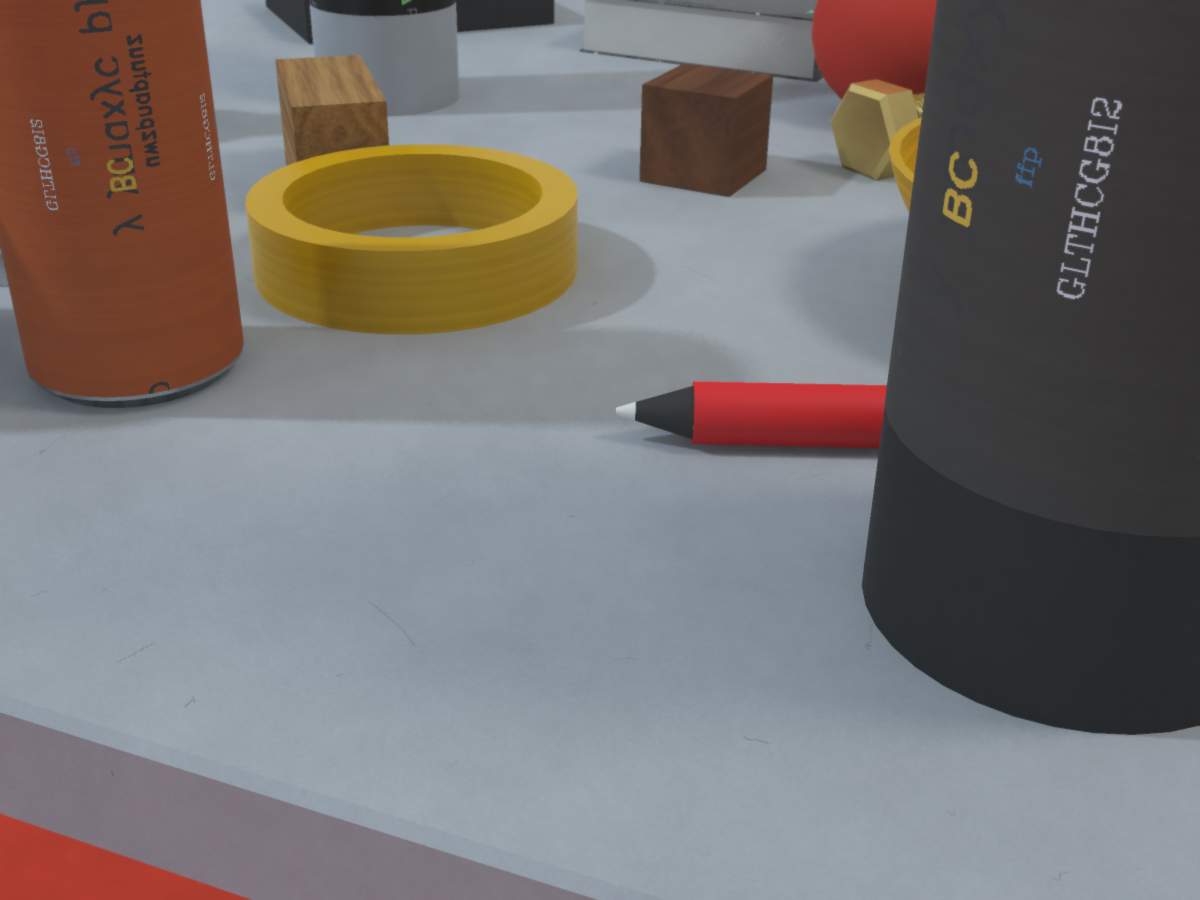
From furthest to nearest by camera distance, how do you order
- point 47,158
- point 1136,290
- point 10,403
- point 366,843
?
1. point 10,403
2. point 47,158
3. point 366,843
4. point 1136,290

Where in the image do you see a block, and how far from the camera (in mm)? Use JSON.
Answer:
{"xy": [705, 128], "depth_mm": 466}

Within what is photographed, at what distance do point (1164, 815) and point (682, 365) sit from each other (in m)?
0.175

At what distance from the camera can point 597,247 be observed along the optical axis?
16.89 inches

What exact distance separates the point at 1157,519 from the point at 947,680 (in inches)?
1.95

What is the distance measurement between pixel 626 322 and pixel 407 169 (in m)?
0.104

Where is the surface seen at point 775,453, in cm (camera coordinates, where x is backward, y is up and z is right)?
(-31.4, -0.1, 4.1)

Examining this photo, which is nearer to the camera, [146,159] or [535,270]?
[146,159]

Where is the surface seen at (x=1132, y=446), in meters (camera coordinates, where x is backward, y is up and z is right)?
(-0.205, 0.001, 0.080)

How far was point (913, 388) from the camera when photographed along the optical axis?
230mm

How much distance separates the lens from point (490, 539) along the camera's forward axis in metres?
0.281

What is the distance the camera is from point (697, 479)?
0.996 feet

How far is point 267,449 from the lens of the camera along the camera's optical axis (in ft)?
1.027

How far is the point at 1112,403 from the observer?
20.3cm

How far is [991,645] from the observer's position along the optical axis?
0.758ft

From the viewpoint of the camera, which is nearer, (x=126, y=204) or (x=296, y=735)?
(x=296, y=735)

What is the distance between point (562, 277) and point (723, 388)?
9.7 cm

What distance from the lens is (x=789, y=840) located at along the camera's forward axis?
0.208 m
